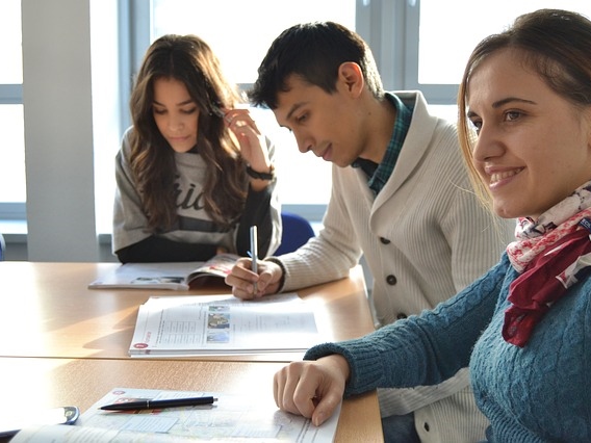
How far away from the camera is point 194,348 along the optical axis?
1.40 metres

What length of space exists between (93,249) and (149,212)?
0.92m

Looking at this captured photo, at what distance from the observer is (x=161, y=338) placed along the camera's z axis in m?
1.46

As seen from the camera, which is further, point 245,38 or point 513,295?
point 245,38

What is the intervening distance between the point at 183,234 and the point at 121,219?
183mm

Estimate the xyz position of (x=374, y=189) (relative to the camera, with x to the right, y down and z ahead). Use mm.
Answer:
(180, -73, 1875)

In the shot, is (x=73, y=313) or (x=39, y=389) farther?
(x=73, y=313)

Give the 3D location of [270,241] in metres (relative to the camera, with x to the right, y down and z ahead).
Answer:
(-0.07, 0.06, 2.30)

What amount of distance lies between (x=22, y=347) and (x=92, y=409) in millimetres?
392

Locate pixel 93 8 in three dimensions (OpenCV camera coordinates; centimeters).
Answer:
(-75, -79, 301)

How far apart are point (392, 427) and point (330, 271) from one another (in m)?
0.46

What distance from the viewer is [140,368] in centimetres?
131

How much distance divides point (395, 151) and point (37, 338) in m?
0.84

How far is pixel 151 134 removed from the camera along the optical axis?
2394 mm

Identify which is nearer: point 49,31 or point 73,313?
point 73,313

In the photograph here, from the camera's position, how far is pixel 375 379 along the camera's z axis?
3.87ft

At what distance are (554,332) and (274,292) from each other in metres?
0.94

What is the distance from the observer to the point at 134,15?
3371 millimetres

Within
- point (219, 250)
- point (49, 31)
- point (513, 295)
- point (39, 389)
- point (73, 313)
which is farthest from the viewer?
point (49, 31)

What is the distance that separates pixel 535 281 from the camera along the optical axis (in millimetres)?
1015

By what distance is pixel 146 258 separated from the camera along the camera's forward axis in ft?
7.42

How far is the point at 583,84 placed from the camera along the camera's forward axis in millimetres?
1034

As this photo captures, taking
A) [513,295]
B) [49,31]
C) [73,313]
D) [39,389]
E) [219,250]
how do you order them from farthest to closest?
[49,31] → [219,250] → [73,313] → [39,389] → [513,295]
